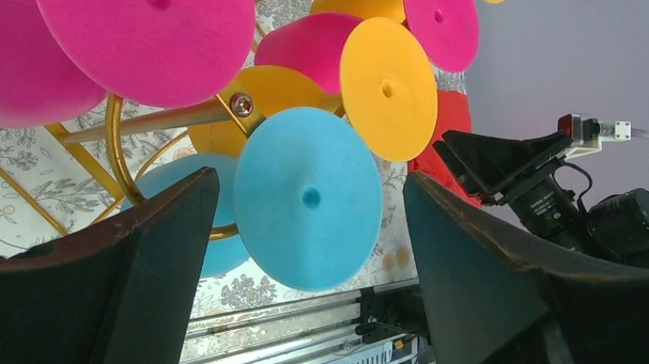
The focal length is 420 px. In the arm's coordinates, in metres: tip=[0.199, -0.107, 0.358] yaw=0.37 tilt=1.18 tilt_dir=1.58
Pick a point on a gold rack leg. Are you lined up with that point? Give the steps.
Gold rack leg: at (15, 184)
Going straight down, the gripper lands at: (276, 178)
Gap right in the picture ≈ -0.053 m
Gap up in the picture ≈ 0.004 m
Picture right, in the arm's axes = (cos(yaw), sin(yaw)) = (cos(0.37), sin(0.37)) = (0.932, 0.362)
Picture up, in the arm's axes = (-sin(yaw), cos(yaw)) = (-0.362, 0.932)
Move = gap right × picture right + gap up × picture up = -0.053 × (0.932, 0.362) + 0.004 × (-0.362, 0.932) = (-0.051, -0.015) m
New position = tip + move = (0.199, -0.107) + (-0.051, -0.015) = (0.148, -0.122) m
Length of the move = √((-0.051)² + (-0.015)²) = 0.053 m
Lined up (within 0.02 m)? 0.053 ≥ 0.02, so no
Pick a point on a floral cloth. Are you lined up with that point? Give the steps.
Floral cloth: at (8, 226)
Going straight down, the gripper lands at: (276, 178)
Gap right in the picture ≈ -0.054 m
Gap up in the picture ≈ -0.035 m
Picture right, in the arm's axes = (cos(yaw), sin(yaw)) = (cos(0.37), sin(0.37)) = (0.932, 0.362)
Picture up, in the arm's axes = (-sin(yaw), cos(yaw)) = (-0.362, 0.932)
Move = gap right × picture right + gap up × picture up = -0.054 × (0.932, 0.362) + (-0.035) × (-0.362, 0.932) = (-0.038, -0.052) m
New position = tip + move = (0.199, -0.107) + (-0.038, -0.052) = (0.161, -0.159) m
Length of the move = √((-0.038)² + (-0.052)²) = 0.064 m
Lined up (within 0.02 m)? 0.064 ≥ 0.02, so no
